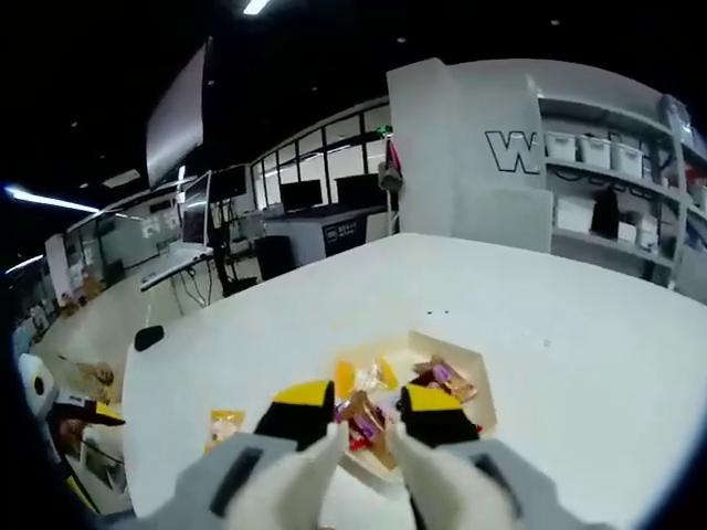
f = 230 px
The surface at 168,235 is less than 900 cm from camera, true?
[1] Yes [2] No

1

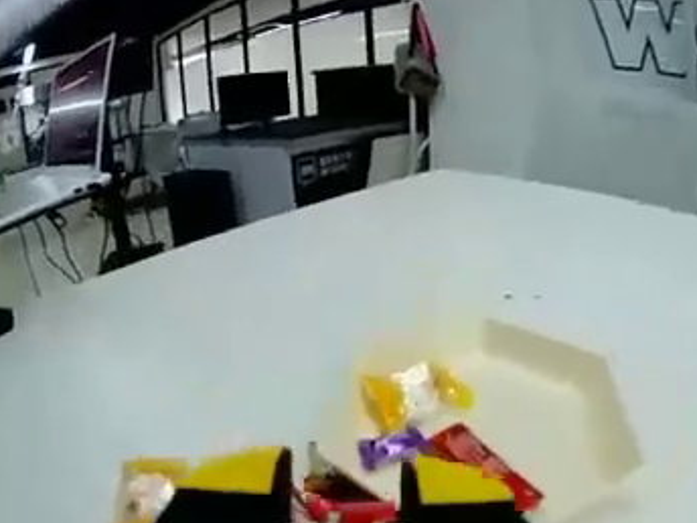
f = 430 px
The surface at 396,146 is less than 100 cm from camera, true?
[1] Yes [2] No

2

